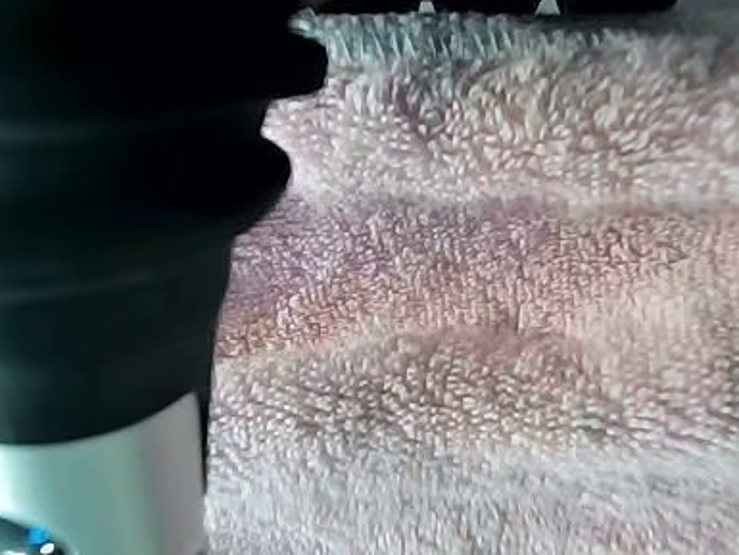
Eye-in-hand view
1. Find the depth of the point at [344, 312]. Answer in a sentence.
The z-distance from the camera to the point at [344, 312] is 12.8 centimeters.
2. which of the point at [35, 154] and the point at [131, 429] does the camera see from farther away
Answer in a sentence.
Between the point at [35, 154] and the point at [131, 429], the more distant from the lens is the point at [131, 429].
3. Compute the depth of the point at [108, 427] in camera coordinates. Answer in a sentence.
The z-distance from the camera to the point at [108, 427] is 6.9 centimeters.
4. Estimate how far from the lens the point at [244, 267] is. Answer in a sentence.
The point at [244, 267] is at a depth of 13.3 centimeters.
5. Work out how far the point at [344, 312] is from the point at [254, 118]. Reply in plain English.
Straight-line distance, the point at [344, 312] to the point at [254, 118]: 6.6 centimeters.
6. Say the depth of the point at [254, 118]. Answer in a sentence.
The point at [254, 118] is at a depth of 6.7 centimeters.
7. Please compute the straight-line distance between the point at [344, 252] and the point at [35, 154]. Answer in a sentence.
Between the point at [344, 252] and the point at [35, 154], the distance is 7.9 centimeters.
